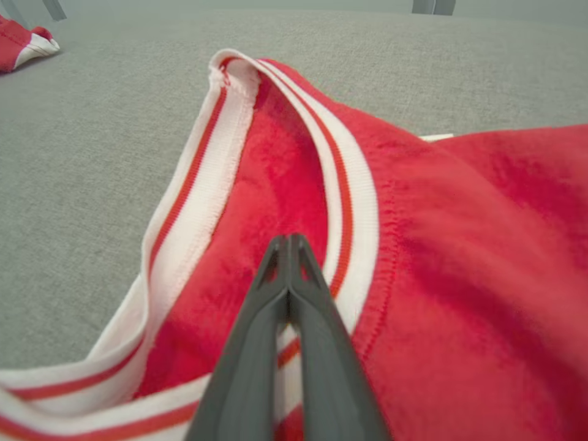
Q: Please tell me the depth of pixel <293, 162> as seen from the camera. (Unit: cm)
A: About 12.2 centimeters.
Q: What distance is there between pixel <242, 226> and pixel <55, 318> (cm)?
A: About 8.7 centimeters.
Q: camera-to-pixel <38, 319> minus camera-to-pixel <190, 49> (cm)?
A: About -13.6 centimeters.
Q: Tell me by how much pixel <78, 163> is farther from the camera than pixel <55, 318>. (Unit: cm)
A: About 5.2 centimeters.
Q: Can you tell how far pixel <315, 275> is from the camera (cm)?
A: About 8.3 centimeters.
